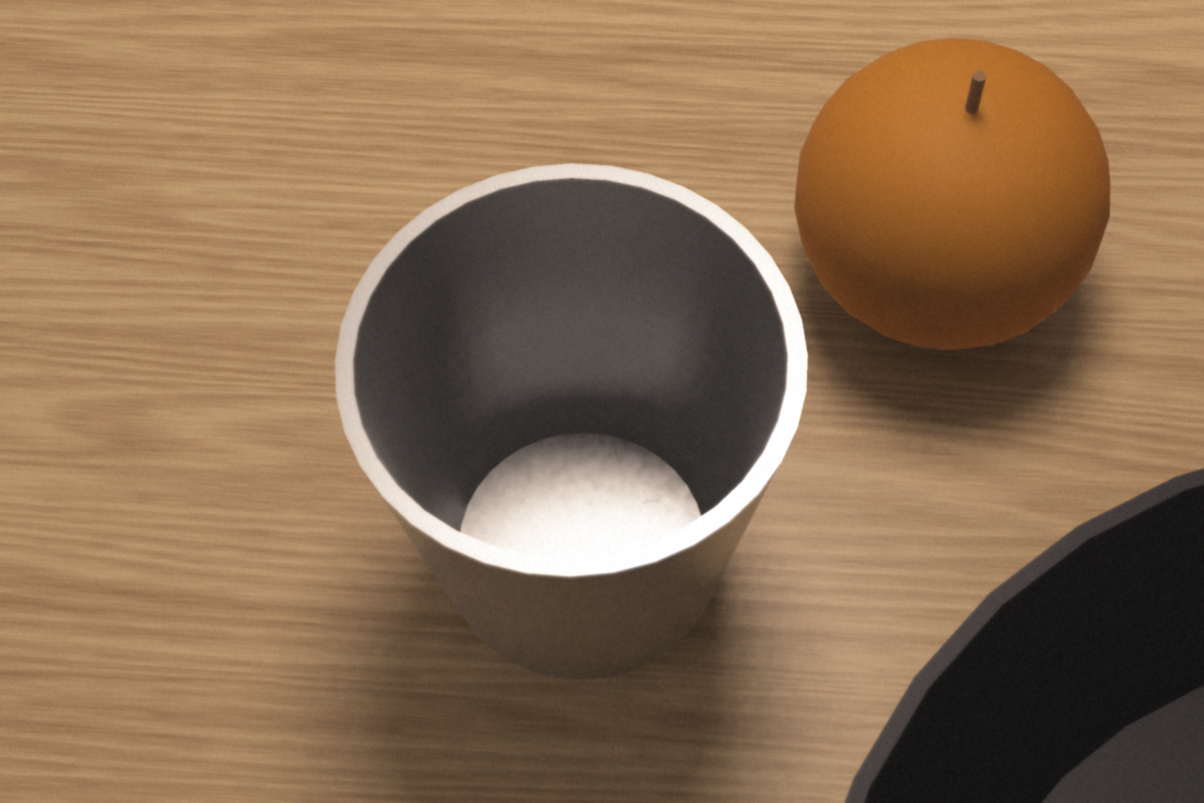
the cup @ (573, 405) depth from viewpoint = 0.402 m
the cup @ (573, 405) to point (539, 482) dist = 0.017 m
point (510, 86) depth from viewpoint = 0.457 m
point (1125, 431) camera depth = 0.413 m
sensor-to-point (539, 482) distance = 0.405 m
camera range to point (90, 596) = 0.399 m
